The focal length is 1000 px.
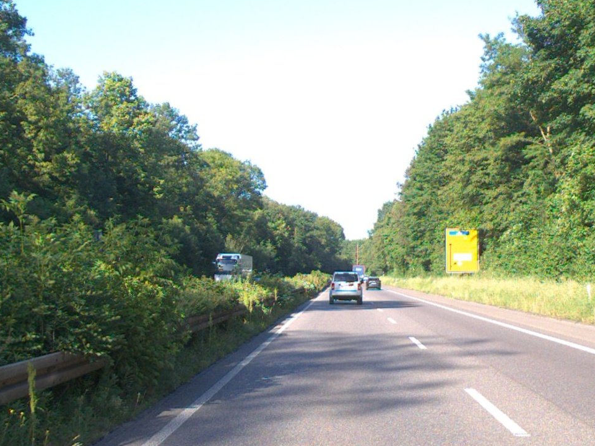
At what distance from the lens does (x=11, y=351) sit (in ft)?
30.7

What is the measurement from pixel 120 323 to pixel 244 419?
173cm

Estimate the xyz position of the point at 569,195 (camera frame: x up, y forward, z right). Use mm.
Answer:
(1337, 49256, 13621)

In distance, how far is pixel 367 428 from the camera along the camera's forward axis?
1008 centimetres

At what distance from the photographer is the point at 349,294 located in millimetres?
53936

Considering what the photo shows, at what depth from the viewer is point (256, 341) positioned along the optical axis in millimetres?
23363

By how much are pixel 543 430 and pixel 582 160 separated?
38.5 m

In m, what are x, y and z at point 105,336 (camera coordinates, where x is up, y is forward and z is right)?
(-1.12, 10.38, -1.96)

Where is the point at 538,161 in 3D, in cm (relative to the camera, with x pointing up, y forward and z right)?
(430, 7165, 1749)

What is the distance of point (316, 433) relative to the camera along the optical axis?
9.71 m

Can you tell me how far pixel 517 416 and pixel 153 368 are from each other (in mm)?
4585

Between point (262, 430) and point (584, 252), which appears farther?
point (584, 252)

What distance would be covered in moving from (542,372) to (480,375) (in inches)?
47.2

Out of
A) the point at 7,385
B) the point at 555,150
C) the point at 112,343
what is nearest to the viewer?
the point at 7,385

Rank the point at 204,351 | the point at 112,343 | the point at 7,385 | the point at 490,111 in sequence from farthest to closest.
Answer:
the point at 490,111, the point at 204,351, the point at 112,343, the point at 7,385

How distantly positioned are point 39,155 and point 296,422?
73.2 meters

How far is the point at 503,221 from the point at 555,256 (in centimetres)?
2219

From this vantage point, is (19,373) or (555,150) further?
(555,150)

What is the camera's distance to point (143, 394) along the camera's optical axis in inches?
474

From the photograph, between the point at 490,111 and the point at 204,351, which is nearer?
the point at 204,351

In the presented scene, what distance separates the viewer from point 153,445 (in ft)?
29.7

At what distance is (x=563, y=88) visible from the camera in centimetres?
5025

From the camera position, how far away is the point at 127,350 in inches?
469
